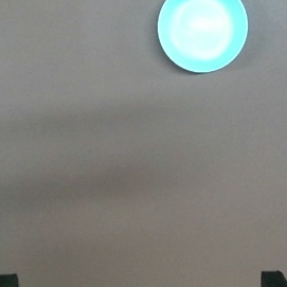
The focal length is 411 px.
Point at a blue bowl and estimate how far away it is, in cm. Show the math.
Position in the image: (202, 27)
Edges: (157, 27), (248, 27)
Size in pixels = 248 - 157 = 91 px
Physical size ~ 12.7 cm
Distance = focal length * physical size / size in pixels = 411 * 12.7 / 91 = 57.4 cm
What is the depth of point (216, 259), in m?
0.657
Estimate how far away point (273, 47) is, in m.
0.588
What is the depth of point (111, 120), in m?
0.620
